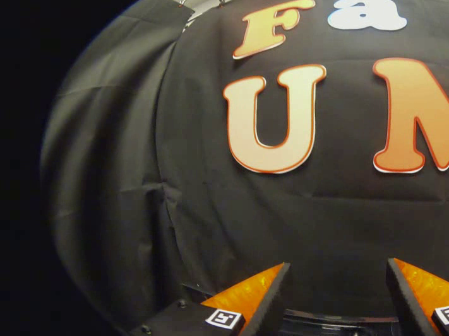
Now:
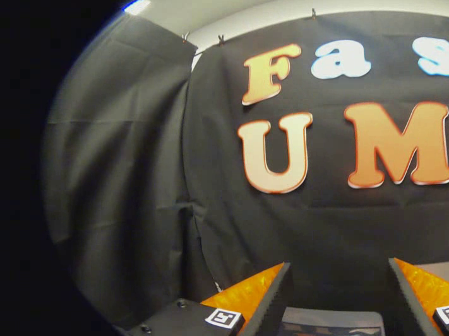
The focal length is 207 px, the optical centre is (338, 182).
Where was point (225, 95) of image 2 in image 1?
[216, 54]
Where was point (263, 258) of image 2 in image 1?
[251, 254]
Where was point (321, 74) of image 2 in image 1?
[341, 24]
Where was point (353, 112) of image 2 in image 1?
[387, 67]
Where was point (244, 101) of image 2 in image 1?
[235, 56]
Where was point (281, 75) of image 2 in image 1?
[288, 25]
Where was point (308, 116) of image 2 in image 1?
[320, 69]
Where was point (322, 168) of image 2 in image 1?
[335, 140]
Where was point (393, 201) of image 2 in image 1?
[431, 194]
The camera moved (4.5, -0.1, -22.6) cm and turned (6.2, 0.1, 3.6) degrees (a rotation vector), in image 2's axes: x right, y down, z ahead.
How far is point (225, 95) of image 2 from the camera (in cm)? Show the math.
Same point in image 1: (216, 54)
Lens distortion: too large to triangulate
Depth ≈ 82.2 cm
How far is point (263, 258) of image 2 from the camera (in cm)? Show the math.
Same point in image 1: (251, 254)
Lens distortion: too large to triangulate
Depth ≈ 83.5 cm
